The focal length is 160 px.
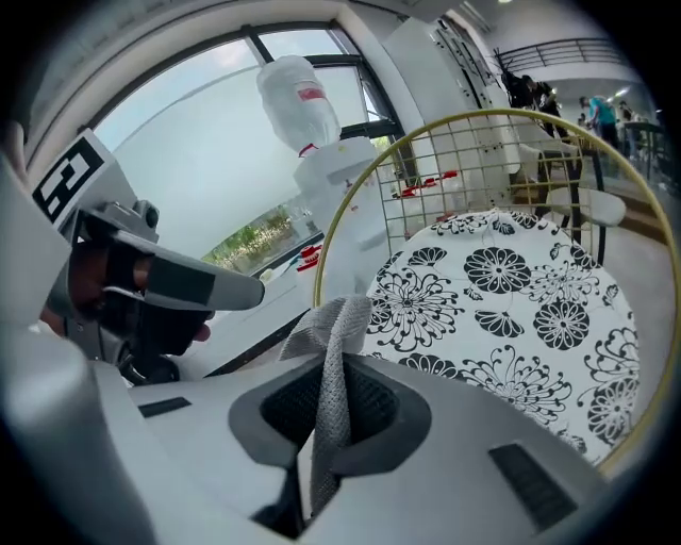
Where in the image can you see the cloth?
(332,332)

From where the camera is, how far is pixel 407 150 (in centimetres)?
142.2

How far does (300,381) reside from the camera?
0.08 metres

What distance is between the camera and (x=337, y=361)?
3.80 inches

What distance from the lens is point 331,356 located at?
99 millimetres

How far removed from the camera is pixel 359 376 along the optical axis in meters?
0.08
